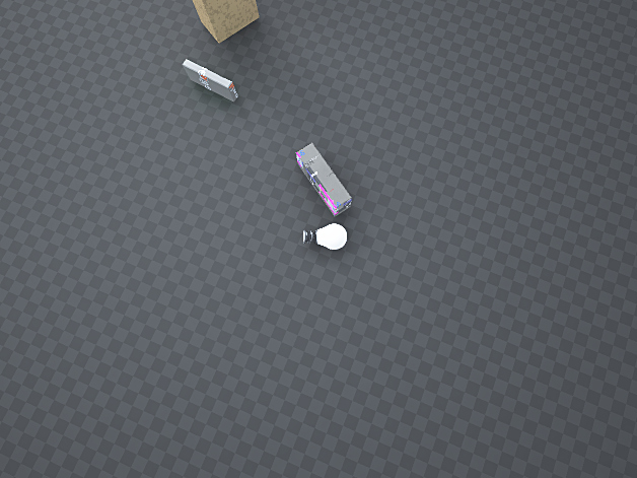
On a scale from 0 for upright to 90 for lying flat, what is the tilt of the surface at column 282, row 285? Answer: approximately 90°
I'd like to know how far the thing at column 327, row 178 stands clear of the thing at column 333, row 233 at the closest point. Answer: approximately 1 centimetre
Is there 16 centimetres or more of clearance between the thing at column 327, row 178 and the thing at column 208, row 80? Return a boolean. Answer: false
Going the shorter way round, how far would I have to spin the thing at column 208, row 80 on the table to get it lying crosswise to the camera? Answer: approximately 29°
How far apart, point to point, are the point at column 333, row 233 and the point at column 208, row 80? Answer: approximately 21 centimetres
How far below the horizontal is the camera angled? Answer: approximately 78°
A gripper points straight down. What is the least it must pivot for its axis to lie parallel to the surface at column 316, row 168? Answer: approximately 89°
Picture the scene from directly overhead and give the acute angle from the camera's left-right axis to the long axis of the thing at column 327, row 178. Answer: approximately 56°
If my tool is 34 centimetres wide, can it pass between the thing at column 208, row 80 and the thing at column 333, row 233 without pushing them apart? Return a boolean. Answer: false
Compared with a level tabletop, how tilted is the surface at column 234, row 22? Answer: approximately 90°
